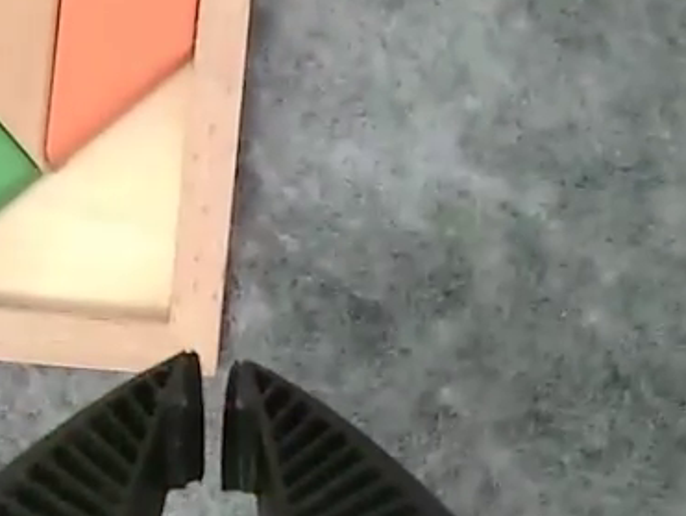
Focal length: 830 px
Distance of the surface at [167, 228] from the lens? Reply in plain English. The depth of the surface at [167, 228] is 165 mm.
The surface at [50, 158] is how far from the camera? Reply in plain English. The depth of the surface at [50, 158] is 153 mm.
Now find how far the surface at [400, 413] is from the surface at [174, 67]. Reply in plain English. Taking depth into account, the surface at [174, 67] and the surface at [400, 413] are 83 mm apart.
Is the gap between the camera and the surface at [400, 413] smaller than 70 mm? no
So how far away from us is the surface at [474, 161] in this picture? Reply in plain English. In this image, the depth of the surface at [474, 161] is roughly 176 mm.
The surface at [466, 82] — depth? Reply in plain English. The distance from the camera to the surface at [466, 82] is 176 mm.
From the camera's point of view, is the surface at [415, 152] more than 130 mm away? yes
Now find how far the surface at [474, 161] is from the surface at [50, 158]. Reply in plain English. The vector from the surface at [50, 158] to the surface at [474, 161] has a length of 85 mm.
